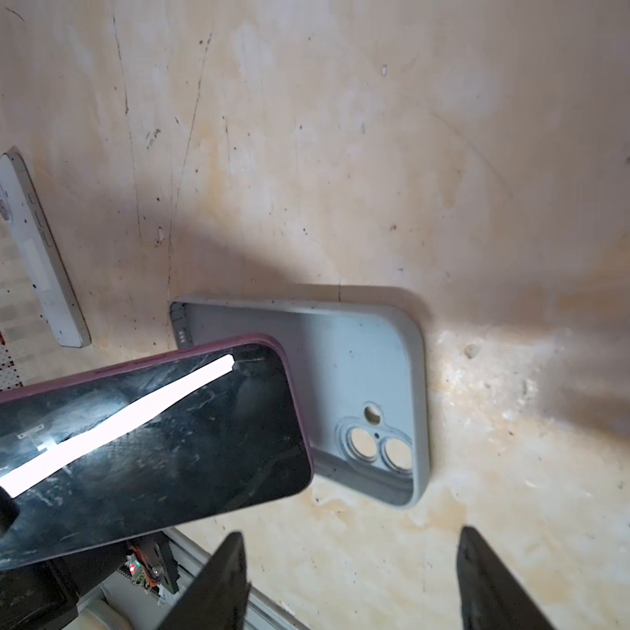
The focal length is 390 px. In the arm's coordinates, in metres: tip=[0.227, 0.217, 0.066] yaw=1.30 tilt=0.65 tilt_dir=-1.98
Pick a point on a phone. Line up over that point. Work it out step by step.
Phone: pixel (142, 446)
Going straight down, the gripper lands at: (443, 434)
Error right in the image ≈ -0.090 m
Error up in the image ≈ -0.006 m
Image right, in the arm's axes = (cos(yaw), sin(yaw)) = (cos(1.30), sin(1.30)) = (0.267, 0.964)
Image up, in the arm's axes = (-sin(yaw), cos(yaw)) = (-0.964, 0.267)
Move = error right · image right + error up · image up = -0.090 · (0.267, 0.964) + (-0.006) · (-0.964, 0.267) = (-0.018, -0.088) m
Goal = tip + move = (0.227, 0.217) + (-0.018, -0.088) = (0.209, 0.129) m
Distance to move = √((-0.018)² + (-0.088)²) = 0.090 m
Lined up before the move (within 0.02 m)? 0.090 ≥ 0.02, so no
